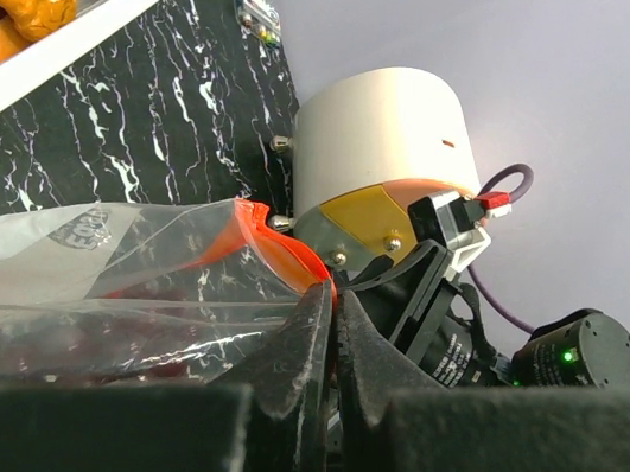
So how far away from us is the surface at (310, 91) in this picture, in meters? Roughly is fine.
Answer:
The depth is 0.85 meters.
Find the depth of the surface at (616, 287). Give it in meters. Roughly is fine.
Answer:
0.69 meters.
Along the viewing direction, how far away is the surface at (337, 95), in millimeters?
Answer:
Its depth is about 633 millimeters.
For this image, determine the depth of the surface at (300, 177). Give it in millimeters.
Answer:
Close to 637 millimeters.
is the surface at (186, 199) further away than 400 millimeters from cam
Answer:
Yes
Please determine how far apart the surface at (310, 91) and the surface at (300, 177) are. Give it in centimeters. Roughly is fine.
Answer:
It comes to 27 centimeters.
